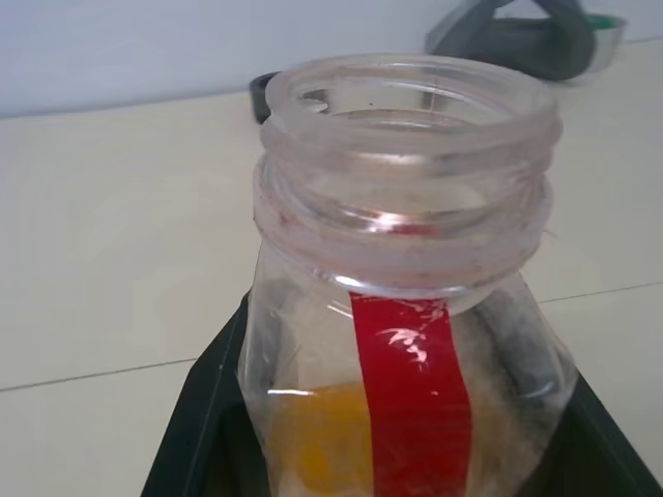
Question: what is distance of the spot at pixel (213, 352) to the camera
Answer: Looks like 7.1 centimeters.

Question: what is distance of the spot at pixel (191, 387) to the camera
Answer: Looks like 6.6 centimeters.

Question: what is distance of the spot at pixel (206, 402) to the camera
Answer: Looks like 6.2 centimeters.

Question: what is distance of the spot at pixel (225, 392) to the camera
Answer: Looks like 6.3 centimeters.

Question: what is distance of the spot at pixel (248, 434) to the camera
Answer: Looks like 6.4 centimeters.

